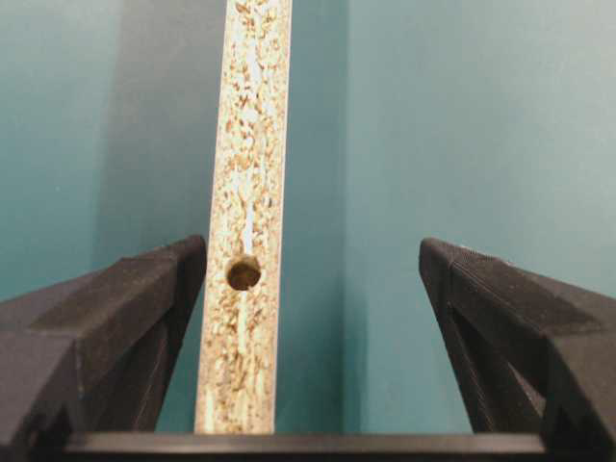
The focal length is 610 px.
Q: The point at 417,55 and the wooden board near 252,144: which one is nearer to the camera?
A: The nearer one is the wooden board near 252,144.
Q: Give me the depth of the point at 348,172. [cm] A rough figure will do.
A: 18 cm from the camera.
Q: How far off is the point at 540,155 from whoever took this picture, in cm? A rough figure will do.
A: Somewhere near 19 cm.
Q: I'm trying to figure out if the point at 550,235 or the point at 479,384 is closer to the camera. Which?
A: Pretty sure it's the point at 479,384.
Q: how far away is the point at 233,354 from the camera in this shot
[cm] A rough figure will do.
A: About 12 cm.
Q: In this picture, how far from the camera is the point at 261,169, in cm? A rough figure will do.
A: About 13 cm from the camera.
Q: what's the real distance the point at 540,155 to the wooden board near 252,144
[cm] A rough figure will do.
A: About 10 cm apart.
